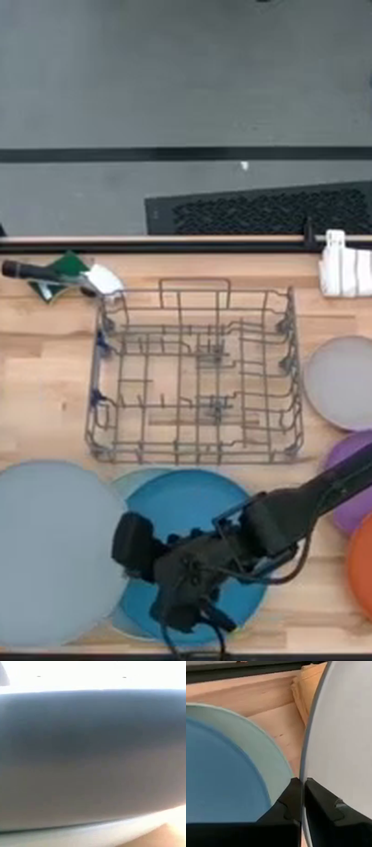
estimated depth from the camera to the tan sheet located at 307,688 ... 277 mm
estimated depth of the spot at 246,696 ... 245 mm
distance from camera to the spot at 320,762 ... 123 mm
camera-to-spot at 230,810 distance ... 219 mm
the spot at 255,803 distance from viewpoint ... 243 mm
